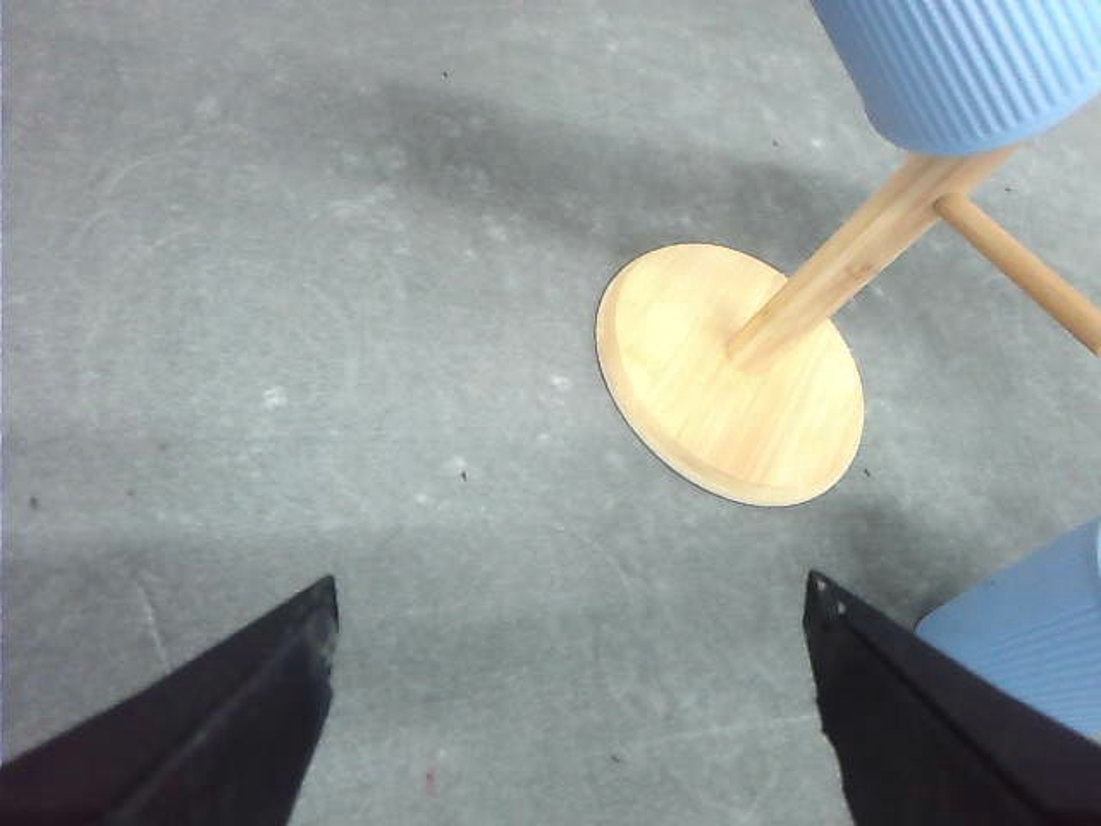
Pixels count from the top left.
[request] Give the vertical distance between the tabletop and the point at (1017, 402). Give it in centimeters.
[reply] about 0.0 cm
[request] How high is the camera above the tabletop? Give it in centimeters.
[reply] about 28.6 cm
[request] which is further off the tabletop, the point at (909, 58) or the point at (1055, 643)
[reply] the point at (909, 58)
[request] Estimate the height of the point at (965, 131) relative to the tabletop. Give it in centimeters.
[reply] about 19.4 cm
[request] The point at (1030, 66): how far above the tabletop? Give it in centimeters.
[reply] about 21.5 cm
